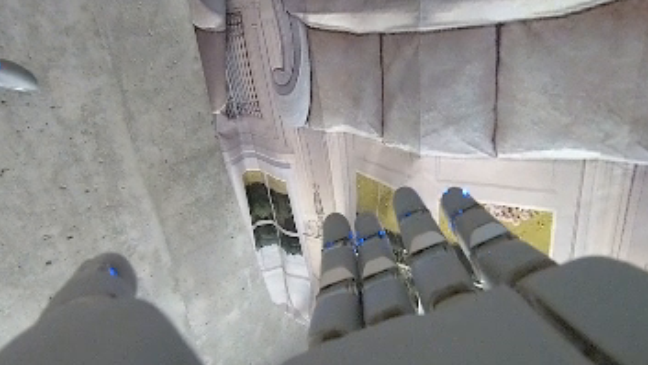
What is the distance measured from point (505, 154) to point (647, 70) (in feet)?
0.530

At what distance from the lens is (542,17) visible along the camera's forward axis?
456mm

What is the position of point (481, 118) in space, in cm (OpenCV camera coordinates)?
(20.4, -7.5, 53.2)

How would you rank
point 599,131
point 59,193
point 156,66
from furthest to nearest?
point 156,66
point 59,193
point 599,131

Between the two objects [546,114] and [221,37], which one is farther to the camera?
[221,37]

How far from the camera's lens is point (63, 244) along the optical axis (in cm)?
77.0

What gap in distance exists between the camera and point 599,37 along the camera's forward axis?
17.33 inches

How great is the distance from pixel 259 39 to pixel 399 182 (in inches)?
13.93

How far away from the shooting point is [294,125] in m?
0.824

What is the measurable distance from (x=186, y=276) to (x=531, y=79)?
2.770 ft

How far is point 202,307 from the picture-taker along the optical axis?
1074 millimetres

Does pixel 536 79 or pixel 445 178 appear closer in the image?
pixel 536 79

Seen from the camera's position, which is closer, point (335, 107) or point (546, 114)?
point (546, 114)

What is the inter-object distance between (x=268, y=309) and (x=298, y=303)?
261 millimetres

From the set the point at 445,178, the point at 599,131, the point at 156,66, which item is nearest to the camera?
the point at 599,131

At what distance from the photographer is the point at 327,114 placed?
2.515 ft

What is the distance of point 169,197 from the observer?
2.988 ft

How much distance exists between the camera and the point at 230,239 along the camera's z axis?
3.549ft

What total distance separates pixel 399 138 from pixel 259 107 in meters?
0.328

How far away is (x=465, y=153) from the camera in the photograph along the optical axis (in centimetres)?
56.0

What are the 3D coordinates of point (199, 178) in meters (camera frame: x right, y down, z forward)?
(-0.290, -0.006, 0.957)

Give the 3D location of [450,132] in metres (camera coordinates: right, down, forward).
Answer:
(0.173, -0.061, 0.559)

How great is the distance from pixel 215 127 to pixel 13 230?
1.393ft
